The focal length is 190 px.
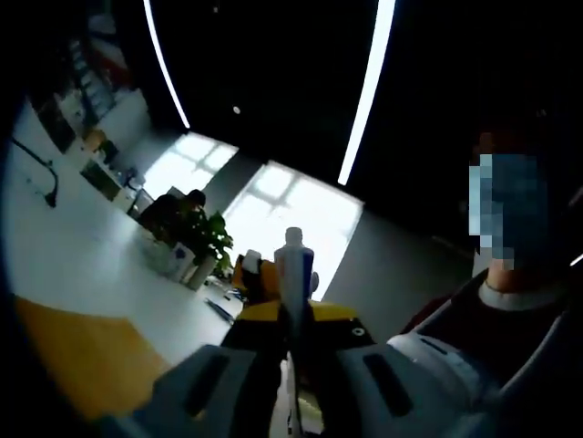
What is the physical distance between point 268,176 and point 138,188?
2.362 meters

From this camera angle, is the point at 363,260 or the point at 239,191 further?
the point at 239,191

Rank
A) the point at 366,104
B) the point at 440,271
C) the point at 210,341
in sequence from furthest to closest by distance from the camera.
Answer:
the point at 440,271 → the point at 366,104 → the point at 210,341

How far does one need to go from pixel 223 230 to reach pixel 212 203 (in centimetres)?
231.9

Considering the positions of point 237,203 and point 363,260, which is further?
point 237,203

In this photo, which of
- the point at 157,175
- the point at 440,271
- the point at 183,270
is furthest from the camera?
the point at 157,175

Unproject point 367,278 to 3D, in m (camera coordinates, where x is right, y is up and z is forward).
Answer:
(0.959, -0.836, 2.380)

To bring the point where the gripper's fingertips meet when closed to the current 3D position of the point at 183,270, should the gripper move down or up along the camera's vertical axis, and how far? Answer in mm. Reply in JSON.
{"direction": "down", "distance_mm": 156}

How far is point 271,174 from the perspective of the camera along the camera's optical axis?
3202 mm

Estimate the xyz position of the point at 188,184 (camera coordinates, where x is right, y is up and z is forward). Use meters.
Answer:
(-2.010, 0.596, 3.081)

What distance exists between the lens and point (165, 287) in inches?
17.94

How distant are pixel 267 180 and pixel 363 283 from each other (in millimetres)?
2196

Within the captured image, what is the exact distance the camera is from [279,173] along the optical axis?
321.4 centimetres

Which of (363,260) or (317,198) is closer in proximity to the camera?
(363,260)

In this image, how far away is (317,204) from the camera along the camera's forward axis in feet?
9.673

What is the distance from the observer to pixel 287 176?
318.8cm

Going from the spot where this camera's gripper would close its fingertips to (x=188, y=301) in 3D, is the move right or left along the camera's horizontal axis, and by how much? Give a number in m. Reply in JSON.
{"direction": "left", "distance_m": 0.354}

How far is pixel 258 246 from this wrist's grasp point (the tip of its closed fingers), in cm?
258.2

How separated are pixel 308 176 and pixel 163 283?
2924mm

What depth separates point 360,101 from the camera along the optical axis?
149.3cm

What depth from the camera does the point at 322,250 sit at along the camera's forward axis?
260.8 centimetres

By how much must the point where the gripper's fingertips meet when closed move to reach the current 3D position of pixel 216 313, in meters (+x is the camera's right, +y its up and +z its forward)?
(-0.300, -0.310, 0.481)

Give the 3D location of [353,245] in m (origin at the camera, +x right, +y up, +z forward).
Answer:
(0.813, -0.397, 2.628)

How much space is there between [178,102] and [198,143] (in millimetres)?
1088

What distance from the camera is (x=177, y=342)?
0.783 ft

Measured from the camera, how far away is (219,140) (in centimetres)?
360.4

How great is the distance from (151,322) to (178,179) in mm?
3676
